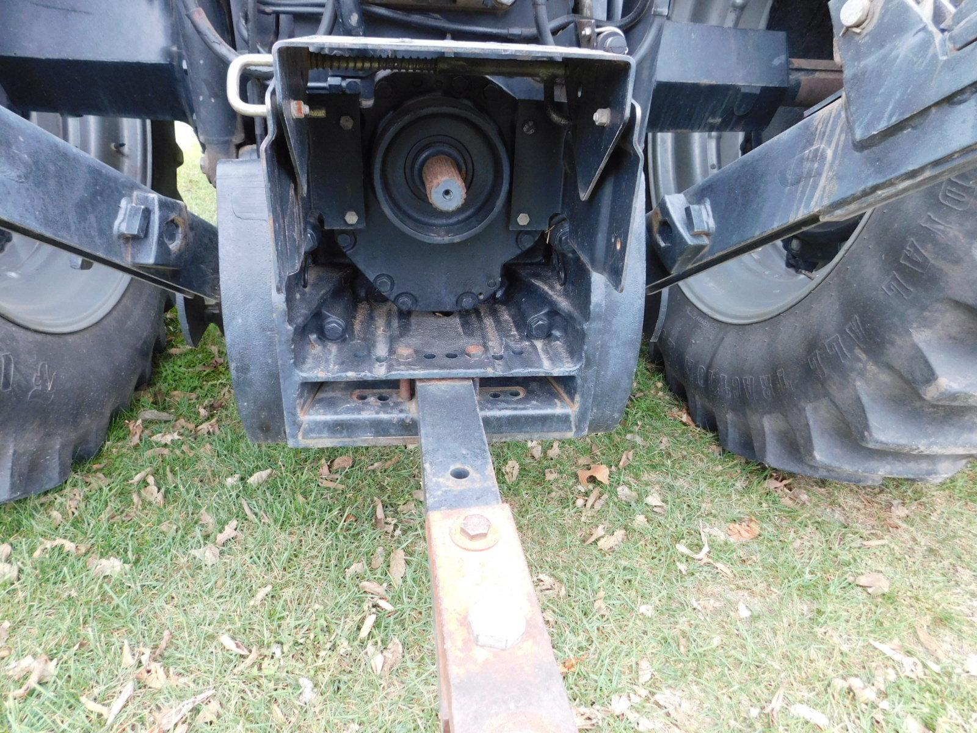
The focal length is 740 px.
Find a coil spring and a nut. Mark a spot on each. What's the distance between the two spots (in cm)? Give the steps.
Coil spring: at (372, 63), depth ≈ 74.6 cm
Nut: at (497, 620), depth ≈ 52.1 cm
Offset across the image ≈ 49.6 cm
Depth offset = 74.6 − 52.1 = 22.5 cm
Total distance = √(offset across the image² + depth offset²) = √(49.6² + 22.5²) = 54.5 cm
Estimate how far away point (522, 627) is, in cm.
52.0
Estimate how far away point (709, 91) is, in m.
1.037
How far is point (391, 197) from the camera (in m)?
0.974
